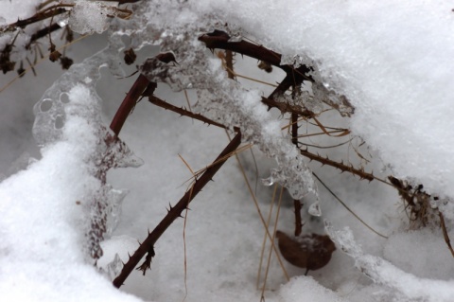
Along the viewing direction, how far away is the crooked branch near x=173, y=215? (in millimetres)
The camera is 456 millimetres from the crooked branch near x=173, y=215.
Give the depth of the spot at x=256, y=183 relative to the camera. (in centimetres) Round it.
It's 57 centimetres away.
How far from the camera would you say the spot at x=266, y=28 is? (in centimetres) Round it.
About 44 centimetres.
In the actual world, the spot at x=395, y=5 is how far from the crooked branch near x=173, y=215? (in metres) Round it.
Straight line: 0.17 metres.
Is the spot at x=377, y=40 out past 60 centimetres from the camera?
no
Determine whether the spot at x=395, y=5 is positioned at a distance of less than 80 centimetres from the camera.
yes
